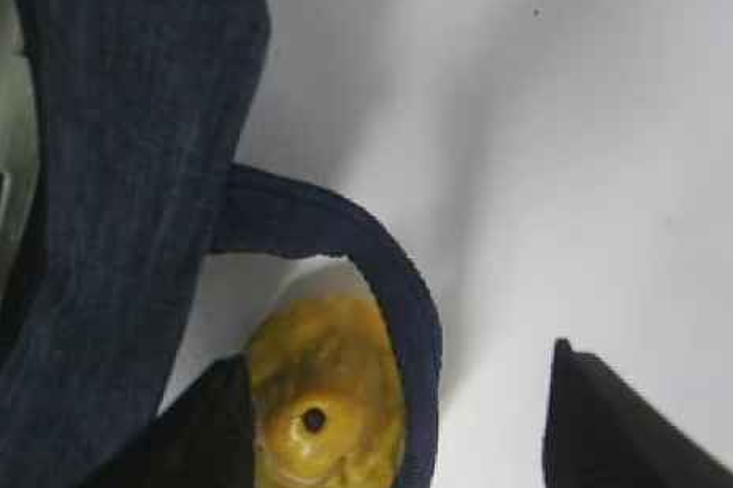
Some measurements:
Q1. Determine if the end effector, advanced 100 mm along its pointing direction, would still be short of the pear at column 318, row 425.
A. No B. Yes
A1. A

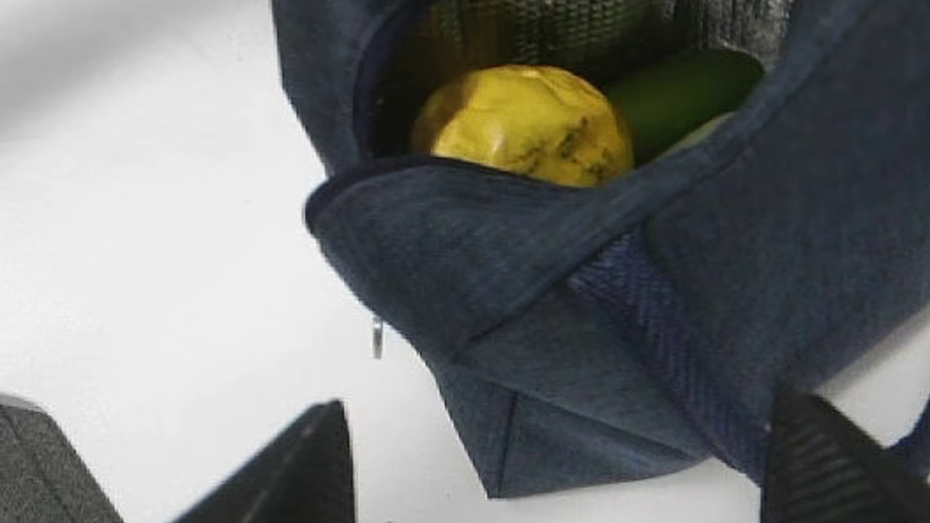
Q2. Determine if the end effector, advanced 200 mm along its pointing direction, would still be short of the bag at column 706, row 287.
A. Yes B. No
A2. B

